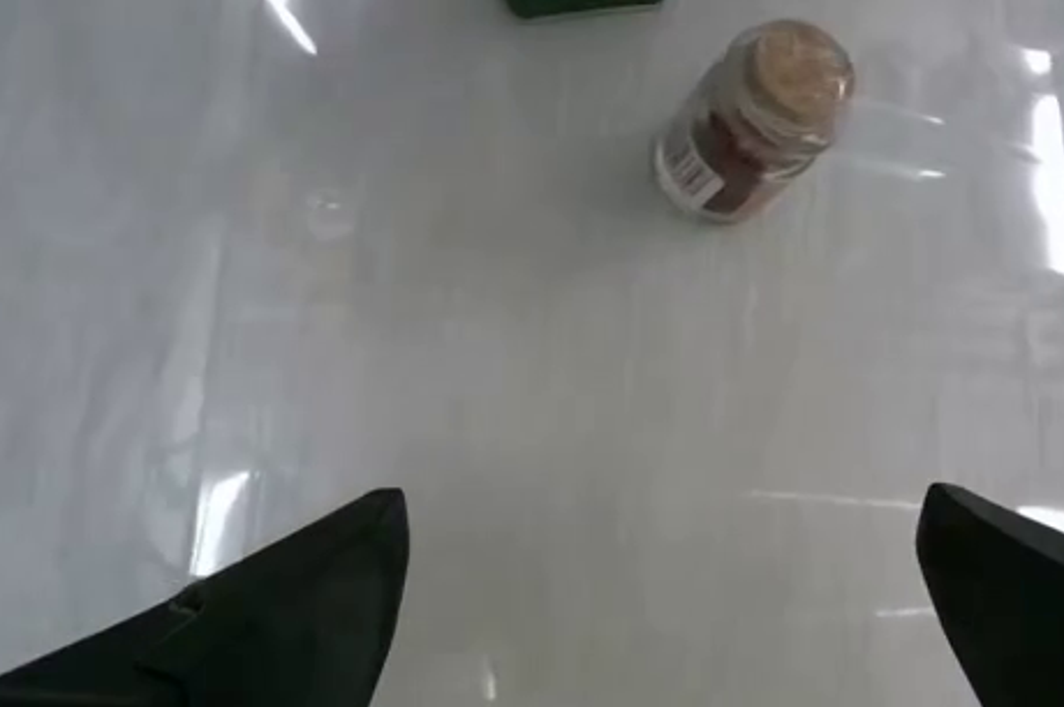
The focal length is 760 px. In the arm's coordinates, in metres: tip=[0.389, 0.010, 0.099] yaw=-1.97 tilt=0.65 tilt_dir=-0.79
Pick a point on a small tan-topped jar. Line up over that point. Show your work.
Small tan-topped jar: at (755, 128)
Where the gripper would land: (532, 558)
Offset right in the image ≈ 0.045 m
Offset up in the image ≈ 0.109 m
Image right, in the arm's axes = (cos(yaw), sin(yaw)) = (cos(-1.97), sin(-1.97)) = (-0.389, -0.921)
Image up, in the arm's axes = (-sin(yaw), cos(yaw)) = (0.921, -0.389)
Move = offset right · image right + offset up · image up = 0.045 · (-0.389, -0.921) + 0.109 · (0.921, -0.389) = (0.083, -0.084) m
New position = tip + move = (0.389, 0.010) + (0.083, -0.084) = (0.472, -0.074) m
Length of the move = √(0.083² + (-0.084)²) = 0.118 m
Lined up before moving (within 0.02 m)? 0.118 ≥ 0.02, so no
